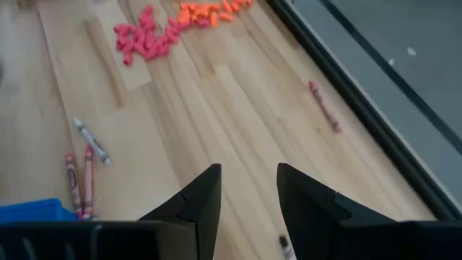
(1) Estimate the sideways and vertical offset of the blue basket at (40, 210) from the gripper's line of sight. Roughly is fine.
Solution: 0.21 m to the left / 0.11 m down
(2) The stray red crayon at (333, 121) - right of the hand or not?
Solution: Yes
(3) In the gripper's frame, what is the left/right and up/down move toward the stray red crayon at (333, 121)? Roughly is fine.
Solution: 0.14 m to the right / 0.05 m down
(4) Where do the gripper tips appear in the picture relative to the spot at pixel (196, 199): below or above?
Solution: Above
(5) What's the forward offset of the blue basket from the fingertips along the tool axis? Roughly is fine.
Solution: 0.11 m
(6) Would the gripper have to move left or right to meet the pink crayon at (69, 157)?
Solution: Left
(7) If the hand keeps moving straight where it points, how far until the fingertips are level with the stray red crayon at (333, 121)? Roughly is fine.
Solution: 0.23 m
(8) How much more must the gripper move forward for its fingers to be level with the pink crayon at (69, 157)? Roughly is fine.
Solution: 0.18 m
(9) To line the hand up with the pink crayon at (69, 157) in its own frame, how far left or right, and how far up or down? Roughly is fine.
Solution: 0.22 m to the left / 0.09 m down
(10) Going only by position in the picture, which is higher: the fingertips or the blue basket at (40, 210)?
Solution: The fingertips
